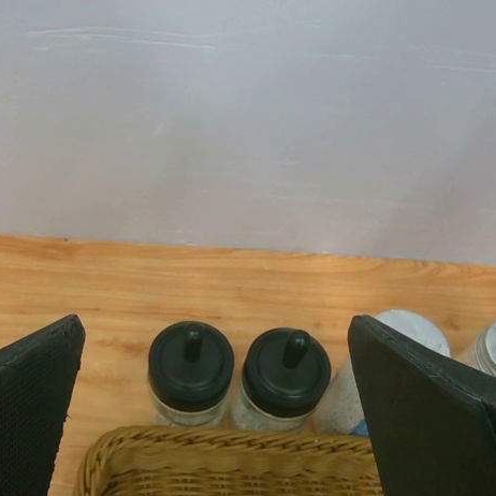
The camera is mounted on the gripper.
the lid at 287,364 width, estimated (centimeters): 6
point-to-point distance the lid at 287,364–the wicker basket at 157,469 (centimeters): 14
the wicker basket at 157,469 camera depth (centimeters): 37
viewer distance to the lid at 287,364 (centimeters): 32
